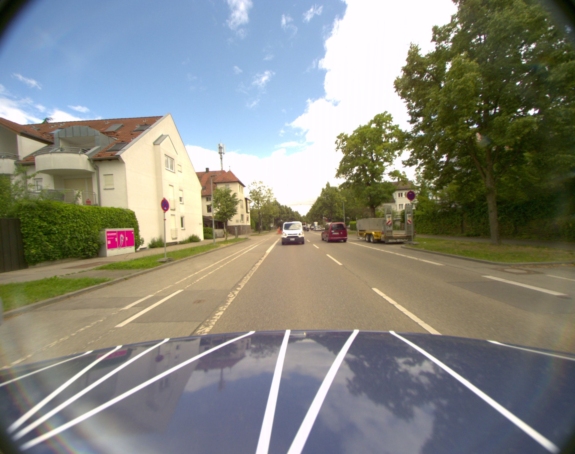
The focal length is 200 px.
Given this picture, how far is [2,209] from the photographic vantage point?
29.2ft

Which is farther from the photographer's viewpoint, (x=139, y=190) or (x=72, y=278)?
(x=139, y=190)

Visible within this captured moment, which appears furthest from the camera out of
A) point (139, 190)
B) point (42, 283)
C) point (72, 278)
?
point (139, 190)

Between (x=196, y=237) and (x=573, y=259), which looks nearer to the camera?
(x=573, y=259)

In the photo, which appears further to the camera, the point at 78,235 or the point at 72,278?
the point at 78,235

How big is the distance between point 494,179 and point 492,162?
2.65 m

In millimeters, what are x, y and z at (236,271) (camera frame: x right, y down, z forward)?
(-2042, 1644, 7911)

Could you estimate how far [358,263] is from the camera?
8.60 m

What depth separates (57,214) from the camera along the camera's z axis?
9.09m

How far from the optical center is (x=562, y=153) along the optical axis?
8.65 m

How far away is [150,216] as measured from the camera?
16248 mm

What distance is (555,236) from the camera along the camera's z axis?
10.1 m

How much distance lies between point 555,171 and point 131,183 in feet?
76.2

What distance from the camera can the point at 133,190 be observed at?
47.9 ft

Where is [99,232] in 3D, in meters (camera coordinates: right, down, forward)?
(-10.54, 0.19, 11.25)

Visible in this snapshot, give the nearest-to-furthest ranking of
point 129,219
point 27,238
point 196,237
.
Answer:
point 27,238 < point 129,219 < point 196,237

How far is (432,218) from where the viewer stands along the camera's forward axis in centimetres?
1921

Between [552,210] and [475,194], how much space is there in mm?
3039

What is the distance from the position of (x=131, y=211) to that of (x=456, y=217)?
2481 cm

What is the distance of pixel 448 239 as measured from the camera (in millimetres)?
15465

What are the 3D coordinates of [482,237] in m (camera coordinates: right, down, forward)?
(13.57, 0.56, 14.11)

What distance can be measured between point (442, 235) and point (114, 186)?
85.9ft

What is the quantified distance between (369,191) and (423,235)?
7137mm
